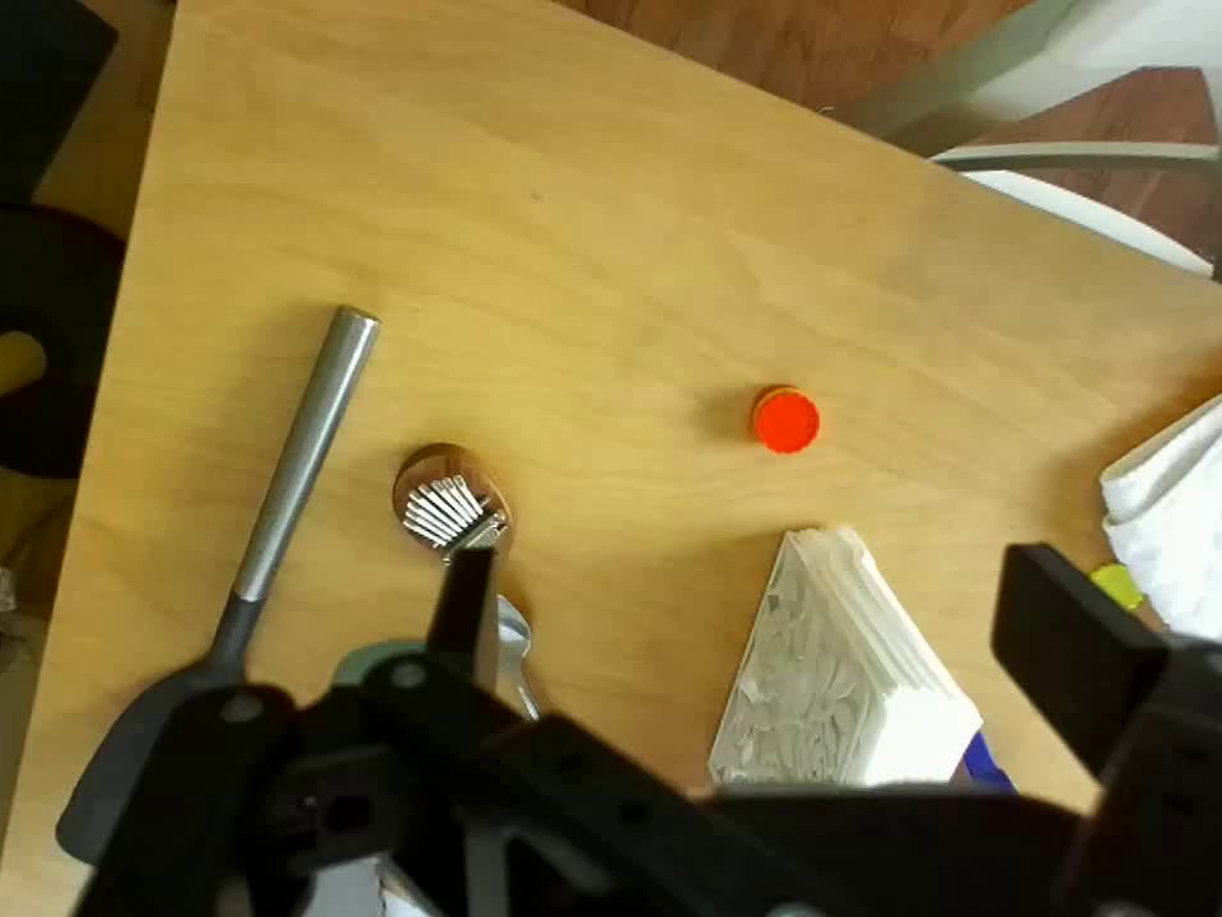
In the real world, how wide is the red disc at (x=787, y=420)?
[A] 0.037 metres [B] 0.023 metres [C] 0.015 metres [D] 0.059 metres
[A] 0.037 metres
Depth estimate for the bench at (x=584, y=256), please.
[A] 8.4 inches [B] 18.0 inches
[B] 18.0 inches
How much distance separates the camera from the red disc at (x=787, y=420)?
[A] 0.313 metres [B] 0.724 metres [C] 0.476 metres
[C] 0.476 metres
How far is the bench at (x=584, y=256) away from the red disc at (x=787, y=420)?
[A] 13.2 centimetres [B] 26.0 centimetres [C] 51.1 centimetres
[A] 13.2 centimetres
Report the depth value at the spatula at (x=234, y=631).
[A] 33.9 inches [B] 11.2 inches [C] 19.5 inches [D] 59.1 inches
[C] 19.5 inches
